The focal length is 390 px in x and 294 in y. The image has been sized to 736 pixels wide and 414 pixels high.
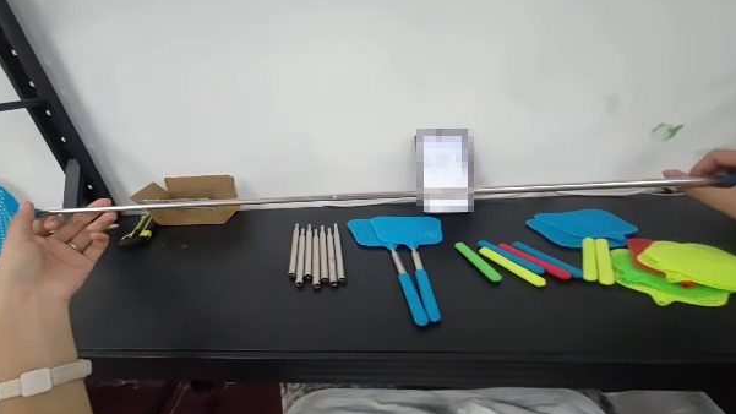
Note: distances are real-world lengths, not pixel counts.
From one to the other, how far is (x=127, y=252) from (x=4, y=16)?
485 millimetres

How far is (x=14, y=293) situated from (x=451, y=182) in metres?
0.538

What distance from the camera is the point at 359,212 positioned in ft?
2.133

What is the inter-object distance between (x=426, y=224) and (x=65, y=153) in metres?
0.642

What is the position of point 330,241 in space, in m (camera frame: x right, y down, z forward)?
(-0.055, 0.064, 0.561)

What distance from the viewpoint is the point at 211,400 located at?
3.338 ft

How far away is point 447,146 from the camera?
23.98 inches

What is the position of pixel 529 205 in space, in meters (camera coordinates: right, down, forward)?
(0.262, -0.004, 0.662)

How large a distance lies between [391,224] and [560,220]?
238 mm

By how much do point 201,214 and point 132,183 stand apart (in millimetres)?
186

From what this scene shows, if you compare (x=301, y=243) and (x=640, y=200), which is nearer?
(x=301, y=243)

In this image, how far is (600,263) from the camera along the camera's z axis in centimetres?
45.4

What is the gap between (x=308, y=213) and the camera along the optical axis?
0.660m

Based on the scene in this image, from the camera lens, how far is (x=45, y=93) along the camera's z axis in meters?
0.585

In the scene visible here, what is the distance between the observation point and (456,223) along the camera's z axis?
602 millimetres

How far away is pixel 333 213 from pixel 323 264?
0.177 m

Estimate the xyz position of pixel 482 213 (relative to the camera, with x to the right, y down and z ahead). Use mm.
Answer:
(181, 11, 639)

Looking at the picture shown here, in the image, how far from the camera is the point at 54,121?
2.003 ft

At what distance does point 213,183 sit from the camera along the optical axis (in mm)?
696
